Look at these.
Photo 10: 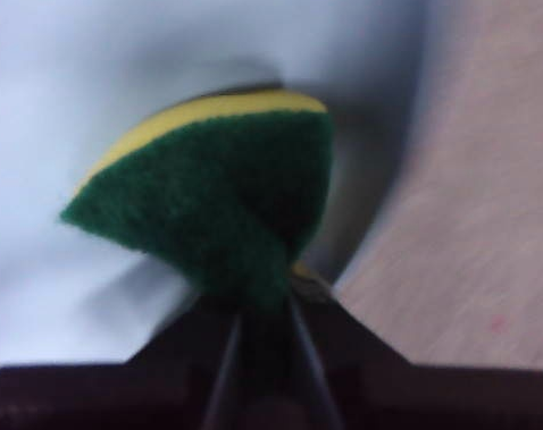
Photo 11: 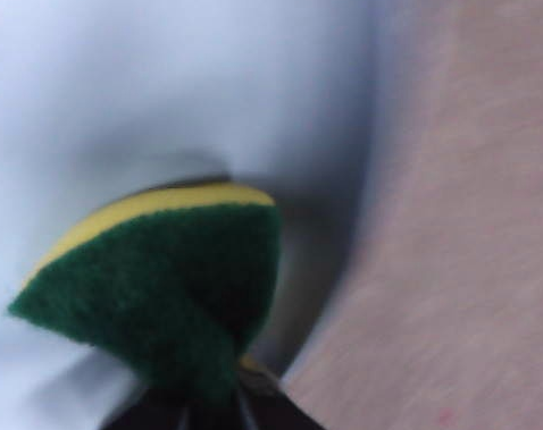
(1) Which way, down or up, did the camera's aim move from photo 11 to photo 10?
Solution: Down
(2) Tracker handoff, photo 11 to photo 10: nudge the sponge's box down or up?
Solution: Up
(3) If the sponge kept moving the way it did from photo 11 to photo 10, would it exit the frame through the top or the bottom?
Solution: The top
